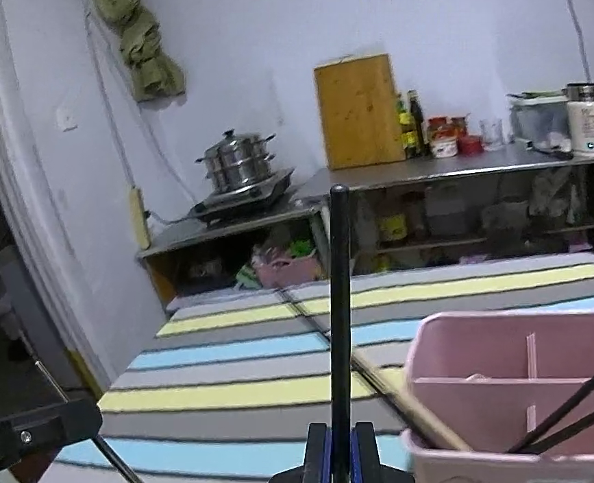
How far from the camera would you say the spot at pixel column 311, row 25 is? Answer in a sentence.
It's roughly 1.58m from the lens.
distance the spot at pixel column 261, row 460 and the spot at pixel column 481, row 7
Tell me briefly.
~1.70m
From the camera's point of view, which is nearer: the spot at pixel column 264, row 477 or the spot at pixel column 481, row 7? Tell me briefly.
Going with the spot at pixel column 264, row 477.
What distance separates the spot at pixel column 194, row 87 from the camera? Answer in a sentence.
The camera is 1.78m from the spot at pixel column 194, row 87.
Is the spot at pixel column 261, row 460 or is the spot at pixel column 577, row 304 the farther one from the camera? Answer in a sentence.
The spot at pixel column 577, row 304 is the more distant one.
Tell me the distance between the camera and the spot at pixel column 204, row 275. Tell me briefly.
About 1.65m from the camera.
